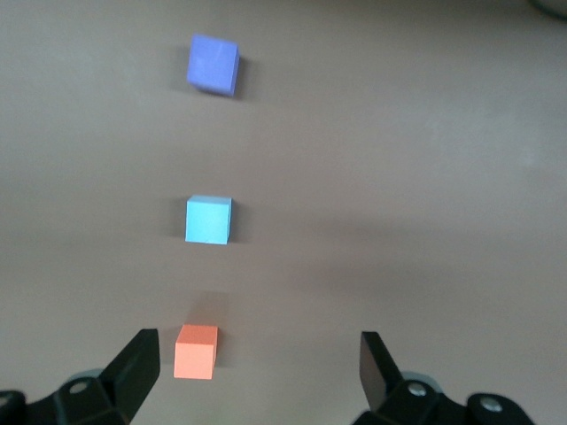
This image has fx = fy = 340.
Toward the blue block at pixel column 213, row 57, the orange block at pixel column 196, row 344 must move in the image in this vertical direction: up.
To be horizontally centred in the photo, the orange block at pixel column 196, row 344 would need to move right.
